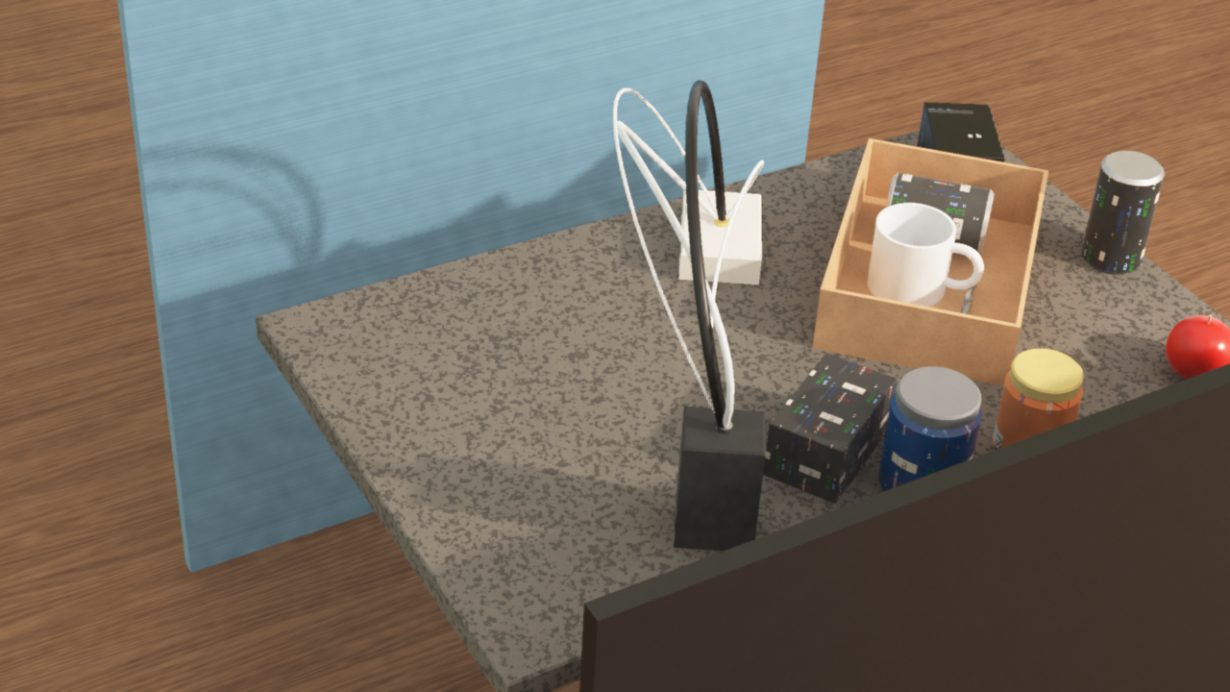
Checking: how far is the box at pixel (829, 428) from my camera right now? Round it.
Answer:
~183 cm.
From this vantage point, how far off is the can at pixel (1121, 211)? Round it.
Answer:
~210 cm.
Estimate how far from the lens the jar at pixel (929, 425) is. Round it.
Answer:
~177 cm.
